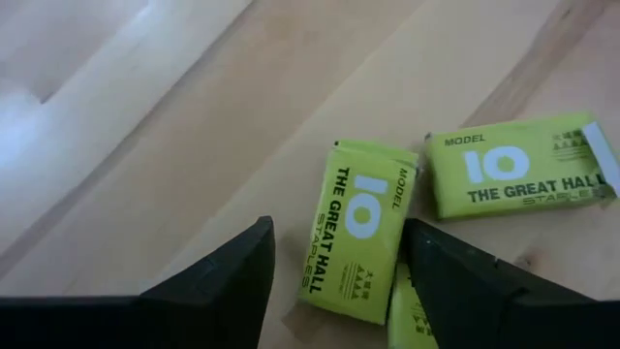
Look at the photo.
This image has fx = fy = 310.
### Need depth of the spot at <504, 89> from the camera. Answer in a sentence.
The picture puts the spot at <504, 89> at a depth of 11.8cm.

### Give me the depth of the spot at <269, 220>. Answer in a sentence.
The range from the camera to the spot at <269, 220> is 10.8cm.

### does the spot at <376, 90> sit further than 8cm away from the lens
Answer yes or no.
yes

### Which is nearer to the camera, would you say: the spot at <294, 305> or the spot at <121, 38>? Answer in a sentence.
Of the two, the spot at <294, 305> and the spot at <121, 38>, the one nearest the camera is the spot at <294, 305>.

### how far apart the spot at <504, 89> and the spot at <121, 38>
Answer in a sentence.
The segment joining the spot at <504, 89> and the spot at <121, 38> has a length of 16.0cm.

